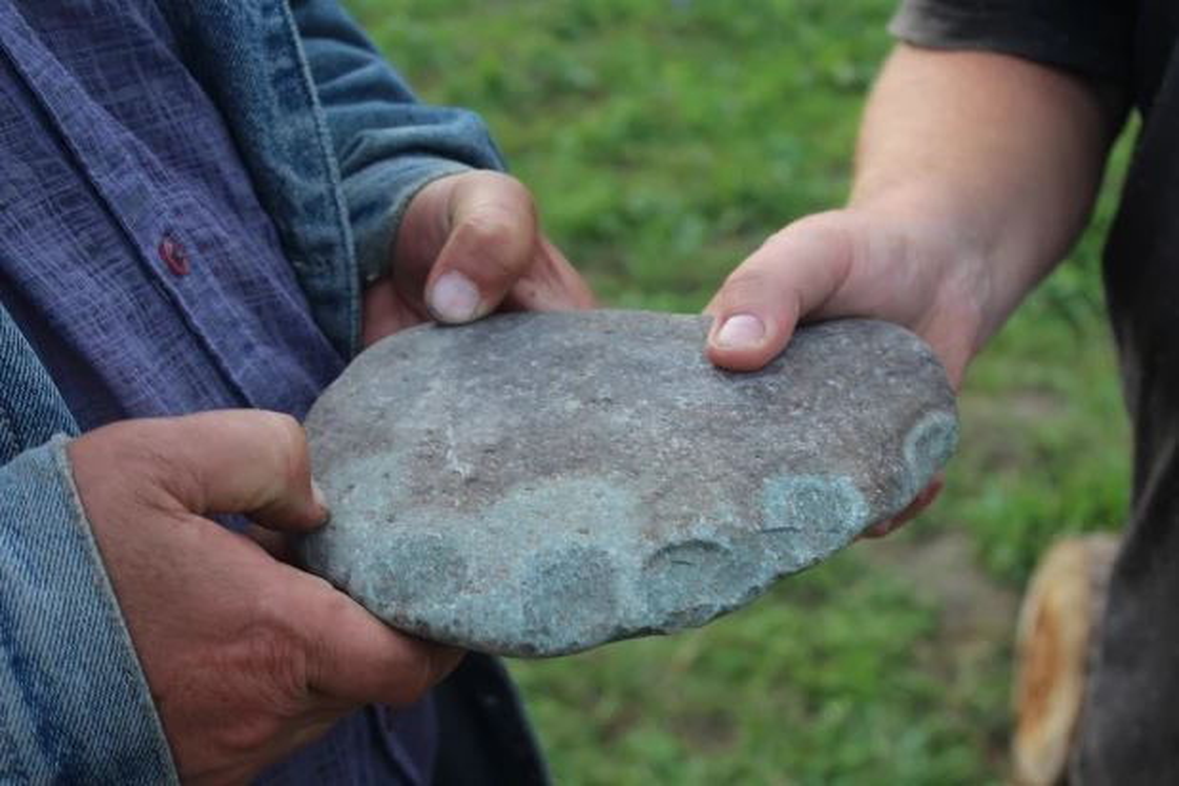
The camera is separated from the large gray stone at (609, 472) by 0.78 m.
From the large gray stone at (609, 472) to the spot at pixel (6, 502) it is 0.23 m.
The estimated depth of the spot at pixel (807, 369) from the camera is 0.83 m.
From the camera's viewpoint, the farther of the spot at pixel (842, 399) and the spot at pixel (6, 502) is the spot at pixel (842, 399).
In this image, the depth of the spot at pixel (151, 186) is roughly 0.79 m.
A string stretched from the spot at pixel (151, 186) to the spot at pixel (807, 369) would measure 0.28 m.
